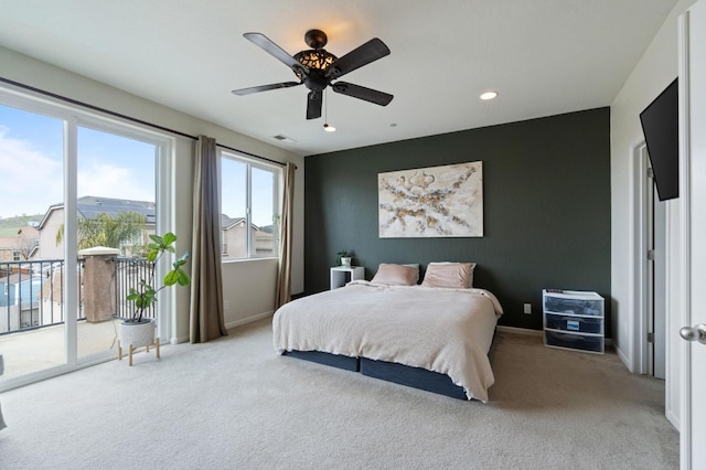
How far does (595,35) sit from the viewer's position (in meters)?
2.27

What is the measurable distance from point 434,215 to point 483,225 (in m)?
0.68

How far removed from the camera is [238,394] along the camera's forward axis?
243cm

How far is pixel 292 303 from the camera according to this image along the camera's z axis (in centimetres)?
317

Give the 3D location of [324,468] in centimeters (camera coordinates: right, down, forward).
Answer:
(-15, 124, 165)

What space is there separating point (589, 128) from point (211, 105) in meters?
4.36

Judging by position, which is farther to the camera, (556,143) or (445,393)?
(556,143)

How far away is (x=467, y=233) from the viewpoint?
14.1 ft

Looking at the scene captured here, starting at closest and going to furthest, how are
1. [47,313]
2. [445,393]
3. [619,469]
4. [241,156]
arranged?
[619,469] → [445,393] → [47,313] → [241,156]

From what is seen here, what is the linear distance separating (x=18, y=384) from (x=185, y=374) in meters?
1.24

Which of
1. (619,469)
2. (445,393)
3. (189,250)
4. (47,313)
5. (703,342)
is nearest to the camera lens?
(703,342)

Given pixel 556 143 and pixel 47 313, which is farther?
pixel 556 143

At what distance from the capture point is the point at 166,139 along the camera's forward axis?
12.0 ft

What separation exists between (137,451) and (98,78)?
3.12 metres

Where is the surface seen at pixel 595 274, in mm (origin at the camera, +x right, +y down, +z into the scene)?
(2828, 457, 3645)

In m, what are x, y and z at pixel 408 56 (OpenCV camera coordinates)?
(0.45, -1.45, 2.55)

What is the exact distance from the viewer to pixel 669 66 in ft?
6.82

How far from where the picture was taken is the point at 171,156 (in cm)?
367

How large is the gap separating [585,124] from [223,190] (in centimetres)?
462

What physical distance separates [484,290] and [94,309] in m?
4.28

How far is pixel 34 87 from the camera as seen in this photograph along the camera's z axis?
2555 mm

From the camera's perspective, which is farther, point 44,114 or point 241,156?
point 241,156

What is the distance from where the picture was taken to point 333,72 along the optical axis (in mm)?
2121
